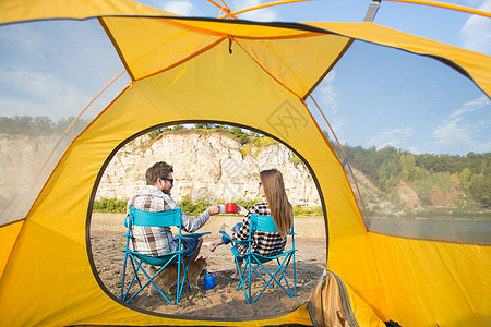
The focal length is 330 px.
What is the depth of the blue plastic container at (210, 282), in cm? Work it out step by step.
Edge pixels: (209, 272), (209, 289)
Physical size: about 17.3 cm
Size in the image = 289 - 272 = 17 px
Depth = focal length * physical size / size in the image = 330 * 17.3 / 17 = 335.8 cm
